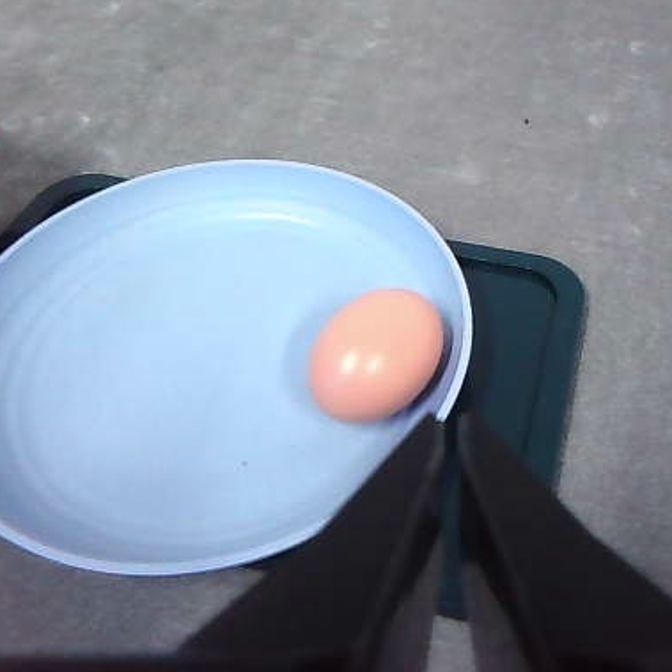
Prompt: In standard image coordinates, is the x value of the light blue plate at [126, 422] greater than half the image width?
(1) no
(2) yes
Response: 1

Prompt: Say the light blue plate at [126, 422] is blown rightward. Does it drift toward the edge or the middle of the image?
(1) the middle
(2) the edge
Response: 1

